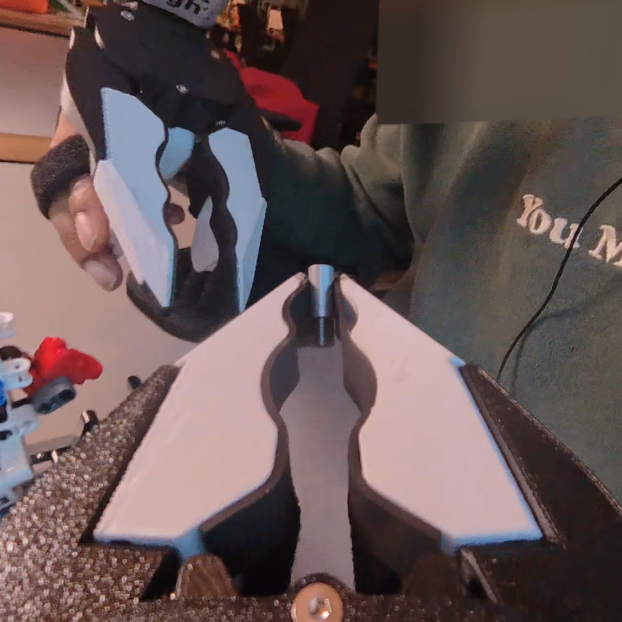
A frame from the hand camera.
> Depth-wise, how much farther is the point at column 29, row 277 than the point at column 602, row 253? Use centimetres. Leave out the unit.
17.1
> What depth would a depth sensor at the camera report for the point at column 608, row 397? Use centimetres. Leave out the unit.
18.9
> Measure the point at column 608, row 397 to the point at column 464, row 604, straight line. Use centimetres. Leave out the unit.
18.0
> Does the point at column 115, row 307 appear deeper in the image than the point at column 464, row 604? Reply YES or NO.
YES.
